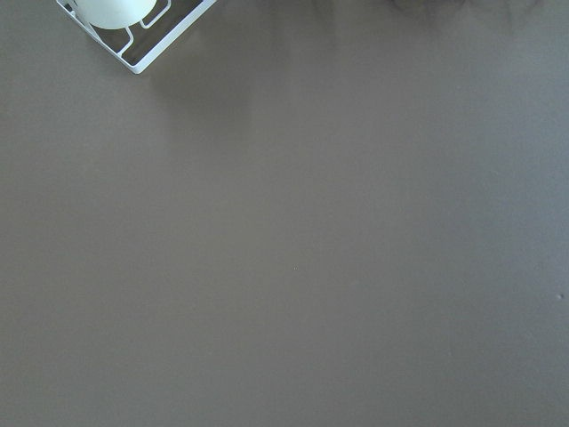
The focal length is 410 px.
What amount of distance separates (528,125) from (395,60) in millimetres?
149

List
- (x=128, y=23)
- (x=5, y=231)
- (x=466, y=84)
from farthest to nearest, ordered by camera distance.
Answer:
(x=466, y=84)
(x=5, y=231)
(x=128, y=23)

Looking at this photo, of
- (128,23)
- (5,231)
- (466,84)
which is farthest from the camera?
(466,84)

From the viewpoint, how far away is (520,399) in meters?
0.359

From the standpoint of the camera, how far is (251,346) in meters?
0.364

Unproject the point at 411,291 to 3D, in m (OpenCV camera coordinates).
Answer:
(0.115, 0.069, 0.376)

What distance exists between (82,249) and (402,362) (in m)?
0.305

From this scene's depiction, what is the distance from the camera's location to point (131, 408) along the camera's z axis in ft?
1.156

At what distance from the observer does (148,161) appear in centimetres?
39.6

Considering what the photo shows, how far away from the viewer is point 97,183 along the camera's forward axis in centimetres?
39.0

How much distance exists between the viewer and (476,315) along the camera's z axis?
373 mm

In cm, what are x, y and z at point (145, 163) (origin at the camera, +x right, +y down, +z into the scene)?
(-13.3, -5.0, 39.5)

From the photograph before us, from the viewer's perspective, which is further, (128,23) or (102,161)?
(102,161)

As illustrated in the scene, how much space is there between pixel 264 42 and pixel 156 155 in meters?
0.160

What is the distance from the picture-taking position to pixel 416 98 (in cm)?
41.4

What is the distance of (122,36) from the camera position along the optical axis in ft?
1.324

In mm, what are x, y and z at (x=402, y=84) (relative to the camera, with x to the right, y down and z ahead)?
(118, -133, 417)

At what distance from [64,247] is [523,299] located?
422 mm

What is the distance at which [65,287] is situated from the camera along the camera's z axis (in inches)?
14.62

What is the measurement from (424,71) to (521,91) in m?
0.101

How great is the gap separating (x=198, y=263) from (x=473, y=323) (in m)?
0.254

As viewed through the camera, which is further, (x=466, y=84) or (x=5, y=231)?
(x=466, y=84)

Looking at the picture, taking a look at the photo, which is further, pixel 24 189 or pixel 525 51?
pixel 525 51
